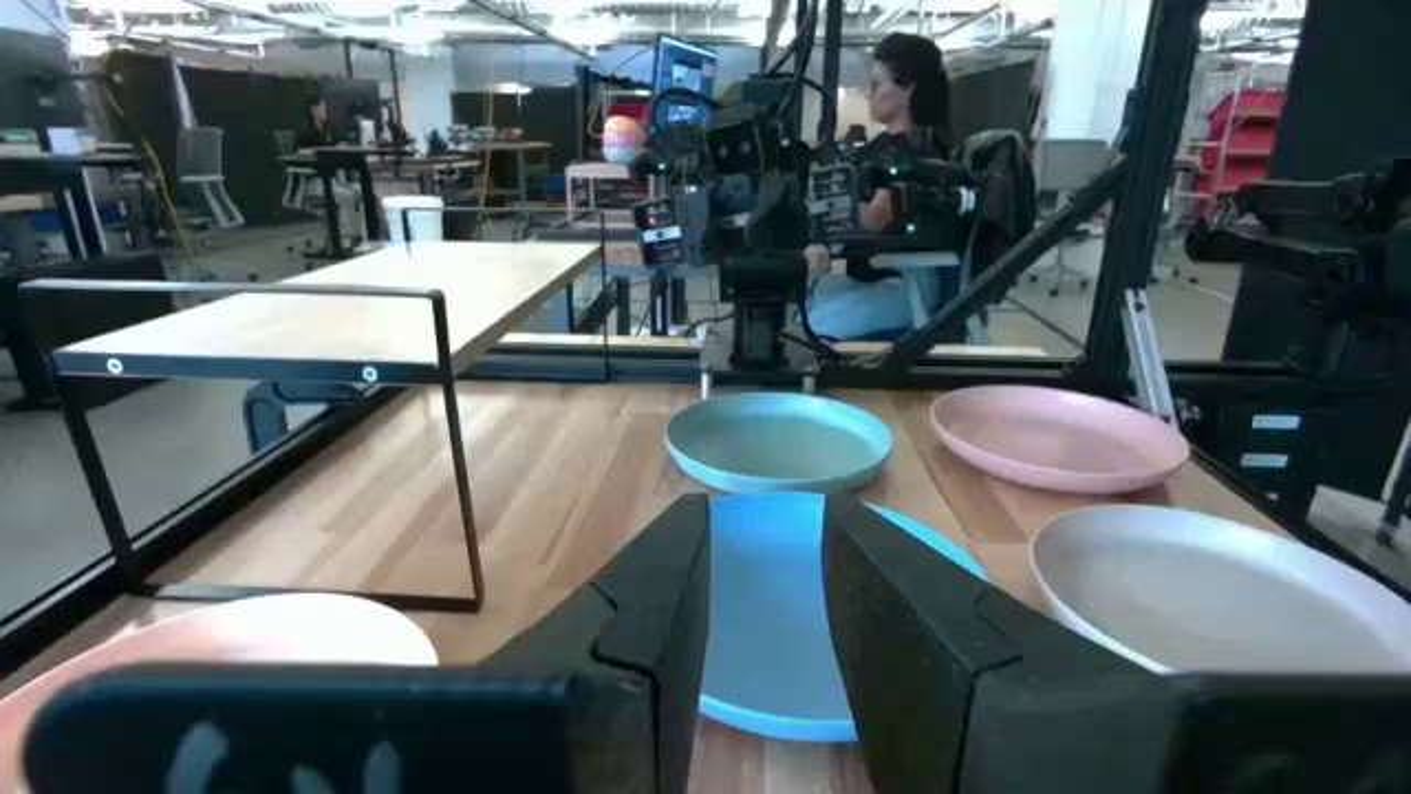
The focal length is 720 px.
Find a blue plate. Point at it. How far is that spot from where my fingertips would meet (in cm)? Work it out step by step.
Where the fingertips would meet: pixel (776, 528), depth: about 11.0 cm
Blue plate: pixel (757, 442), depth: about 61.7 cm
Forward = object depth - fingertip depth = 61.7 - 11.0 = 50.7 cm
Right of the fingertips: about 3.0 cm
Down from the fingertips: about 1.4 cm
Distance = sqrt(forward^2 + right^2 + down^2) = sqrt(50.7^2 + 3.0^2 + 1.4^2) = 50.8 cm
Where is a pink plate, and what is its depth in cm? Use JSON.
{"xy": [1054, 440], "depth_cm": 63.8}
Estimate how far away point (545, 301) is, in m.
0.515
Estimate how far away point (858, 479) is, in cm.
52.5
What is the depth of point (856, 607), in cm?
8.8
